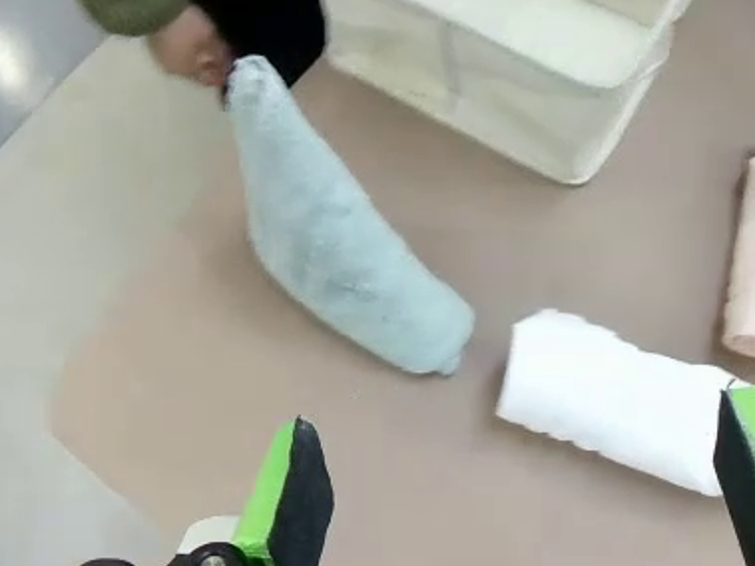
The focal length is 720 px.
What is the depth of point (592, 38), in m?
0.697
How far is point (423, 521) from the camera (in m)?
0.498
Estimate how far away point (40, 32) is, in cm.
180.8
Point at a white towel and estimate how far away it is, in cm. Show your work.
Location: (638, 407)
Edges: (601, 453), (638, 350)
Size in pixels = sqrt((638 - 601)**2 + (453 - 350)**2) = 109 px
True size ~ 7.6 cm
Depth = focal length * true size / size in pixels = 720 * 7.6 / 109 = 50.2 cm
